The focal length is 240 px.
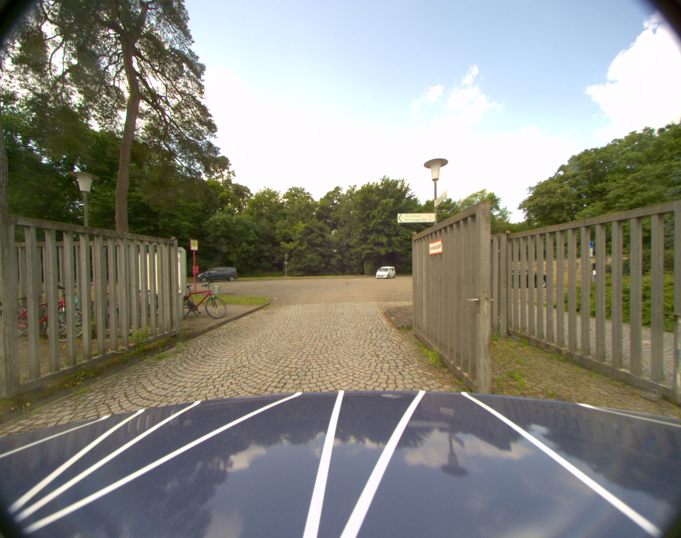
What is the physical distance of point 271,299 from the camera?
14.0m

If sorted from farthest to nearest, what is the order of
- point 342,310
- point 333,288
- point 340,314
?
point 333,288 > point 342,310 > point 340,314

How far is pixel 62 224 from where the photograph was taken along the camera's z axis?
27.1 m

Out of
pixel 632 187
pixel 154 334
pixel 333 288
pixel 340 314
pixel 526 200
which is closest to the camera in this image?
pixel 154 334

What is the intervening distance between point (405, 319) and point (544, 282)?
11.6 feet

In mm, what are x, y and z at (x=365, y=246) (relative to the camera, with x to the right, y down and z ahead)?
(4423, -4582, 44144)

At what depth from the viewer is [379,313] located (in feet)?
28.7

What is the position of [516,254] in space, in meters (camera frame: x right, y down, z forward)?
(3.51, -0.35, 4.81)

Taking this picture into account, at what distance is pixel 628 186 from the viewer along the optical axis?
2564 cm

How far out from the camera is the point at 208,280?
30.0 metres

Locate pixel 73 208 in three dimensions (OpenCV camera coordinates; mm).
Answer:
(-31852, -7472, 28349)

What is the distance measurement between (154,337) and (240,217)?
1477 inches

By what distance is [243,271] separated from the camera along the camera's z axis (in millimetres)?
46503

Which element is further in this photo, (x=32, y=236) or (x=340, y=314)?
(x=340, y=314)

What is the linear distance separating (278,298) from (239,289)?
8.33m

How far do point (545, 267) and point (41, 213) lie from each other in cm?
4532

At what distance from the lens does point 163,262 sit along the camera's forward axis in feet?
16.6

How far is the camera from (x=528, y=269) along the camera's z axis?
455 centimetres

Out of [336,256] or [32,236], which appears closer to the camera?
[32,236]

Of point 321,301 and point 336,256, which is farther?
point 336,256

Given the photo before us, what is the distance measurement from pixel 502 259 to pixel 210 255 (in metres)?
44.5

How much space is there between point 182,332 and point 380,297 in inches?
373

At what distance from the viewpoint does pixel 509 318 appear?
197 inches
